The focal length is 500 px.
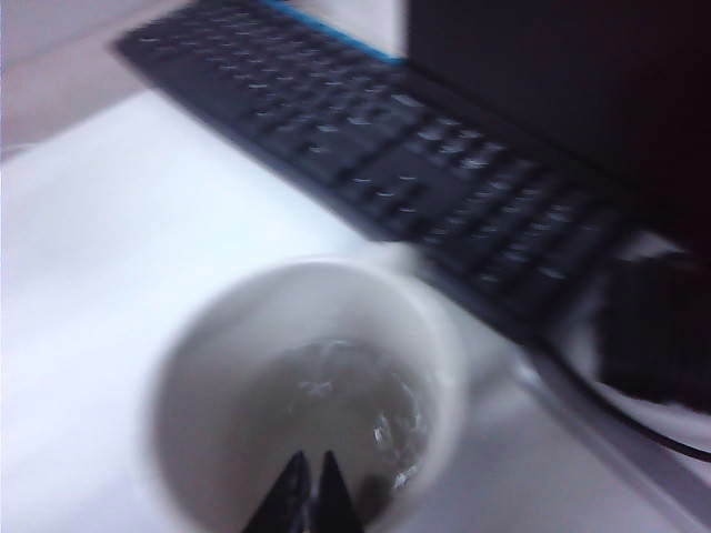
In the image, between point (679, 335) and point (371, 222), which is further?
point (371, 222)

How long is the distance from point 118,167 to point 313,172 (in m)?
0.16

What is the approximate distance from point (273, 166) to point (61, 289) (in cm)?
15.1

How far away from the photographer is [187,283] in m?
0.30

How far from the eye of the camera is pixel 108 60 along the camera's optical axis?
56.2 cm

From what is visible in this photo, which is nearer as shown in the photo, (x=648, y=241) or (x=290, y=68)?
(x=648, y=241)

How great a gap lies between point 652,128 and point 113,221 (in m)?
0.31

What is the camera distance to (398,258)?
288mm

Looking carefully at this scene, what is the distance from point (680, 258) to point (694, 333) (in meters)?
0.04

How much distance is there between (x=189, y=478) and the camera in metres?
0.13

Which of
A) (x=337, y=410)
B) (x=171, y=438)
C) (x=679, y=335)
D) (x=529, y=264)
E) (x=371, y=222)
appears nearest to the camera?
(x=171, y=438)

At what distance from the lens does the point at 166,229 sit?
0.33 meters

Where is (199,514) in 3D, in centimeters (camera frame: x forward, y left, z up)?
(12.6, 4.0, -6.2)

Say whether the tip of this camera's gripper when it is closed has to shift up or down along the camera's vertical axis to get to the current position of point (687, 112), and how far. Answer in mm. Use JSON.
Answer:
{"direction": "up", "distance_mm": 87}

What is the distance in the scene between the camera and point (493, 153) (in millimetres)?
315

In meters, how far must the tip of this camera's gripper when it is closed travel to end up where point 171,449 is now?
0.05

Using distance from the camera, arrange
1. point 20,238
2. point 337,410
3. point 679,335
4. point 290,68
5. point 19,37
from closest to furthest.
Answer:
point 337,410
point 679,335
point 20,238
point 290,68
point 19,37

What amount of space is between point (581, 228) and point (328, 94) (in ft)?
0.65

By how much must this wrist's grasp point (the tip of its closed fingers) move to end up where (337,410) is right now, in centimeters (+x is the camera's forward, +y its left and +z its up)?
(7.0, -0.1, -1.1)

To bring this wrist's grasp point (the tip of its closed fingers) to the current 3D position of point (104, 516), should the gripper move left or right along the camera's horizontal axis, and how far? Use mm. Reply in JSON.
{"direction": "left", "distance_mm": 108}

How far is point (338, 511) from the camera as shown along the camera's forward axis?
0.262ft

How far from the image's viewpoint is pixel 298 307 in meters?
0.16

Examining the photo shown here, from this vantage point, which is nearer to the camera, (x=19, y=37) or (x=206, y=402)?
(x=206, y=402)

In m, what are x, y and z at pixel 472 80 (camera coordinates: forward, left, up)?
(0.233, -0.051, 0.085)

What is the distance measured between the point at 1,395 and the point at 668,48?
0.34 metres

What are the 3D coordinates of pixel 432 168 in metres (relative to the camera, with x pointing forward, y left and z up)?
(0.313, -0.044, 0.060)

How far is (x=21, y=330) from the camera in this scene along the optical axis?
0.963ft
